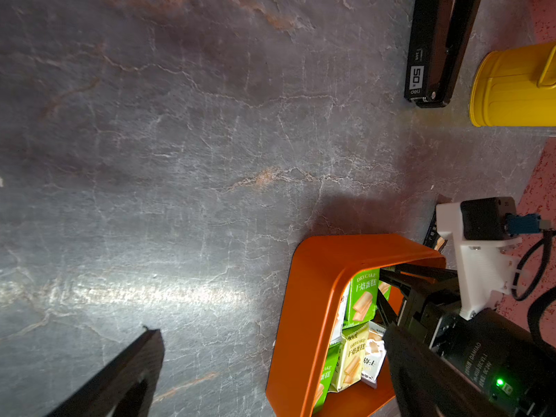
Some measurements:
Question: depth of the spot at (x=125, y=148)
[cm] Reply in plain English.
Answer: The spot at (x=125, y=148) sits about 13.0 centimetres away.

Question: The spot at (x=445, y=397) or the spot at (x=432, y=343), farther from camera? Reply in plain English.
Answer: It's the spot at (x=432, y=343).

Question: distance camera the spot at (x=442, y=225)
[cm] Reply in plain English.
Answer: I'd say 22.0 centimetres.

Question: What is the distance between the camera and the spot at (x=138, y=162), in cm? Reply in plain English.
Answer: 13.5 centimetres or so.

